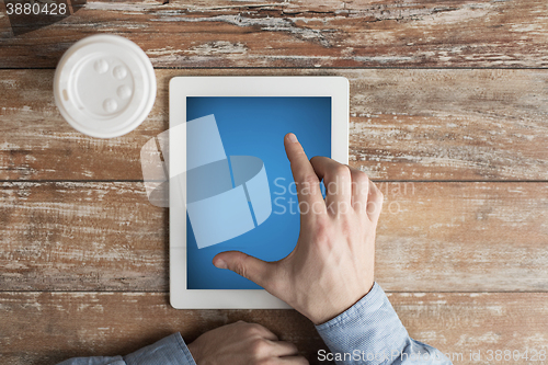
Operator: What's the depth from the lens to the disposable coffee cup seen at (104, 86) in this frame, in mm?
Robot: 389 mm
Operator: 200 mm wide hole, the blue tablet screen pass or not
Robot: yes
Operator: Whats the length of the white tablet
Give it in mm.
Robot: 255 mm
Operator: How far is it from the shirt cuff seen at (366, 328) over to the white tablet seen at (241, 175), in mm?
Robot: 190 mm
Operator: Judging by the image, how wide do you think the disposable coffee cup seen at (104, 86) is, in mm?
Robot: 95 mm
